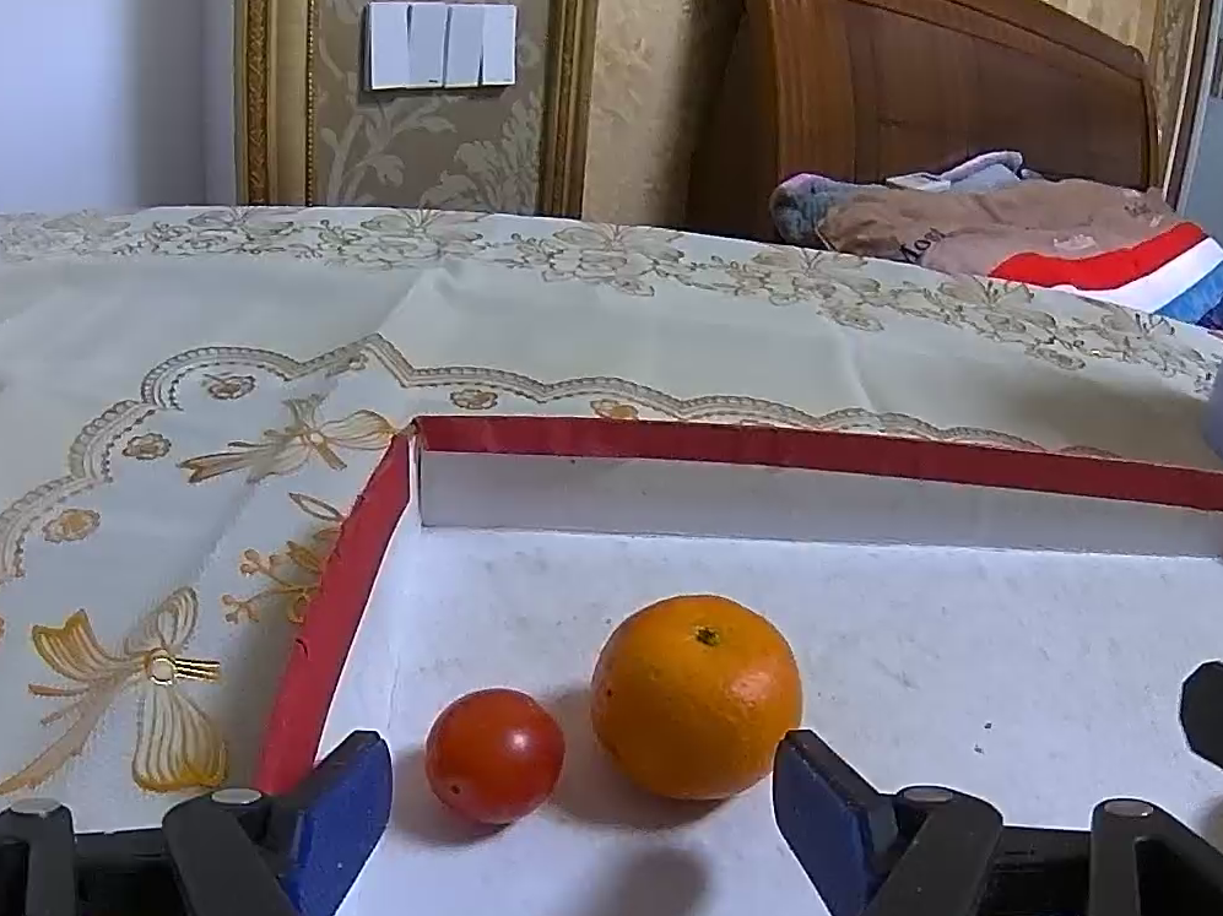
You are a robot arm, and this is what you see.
<question>Point to the wooden bed headboard, then give the depth in centimetres.</question>
<answer>(937, 70), 129.3 cm</answer>
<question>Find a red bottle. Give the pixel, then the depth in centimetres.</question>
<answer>not in the image</answer>
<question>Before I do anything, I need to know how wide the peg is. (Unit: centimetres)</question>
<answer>peg not found</answer>
<question>Locate a small red tomato with one point.</question>
<answer>(496, 757)</answer>
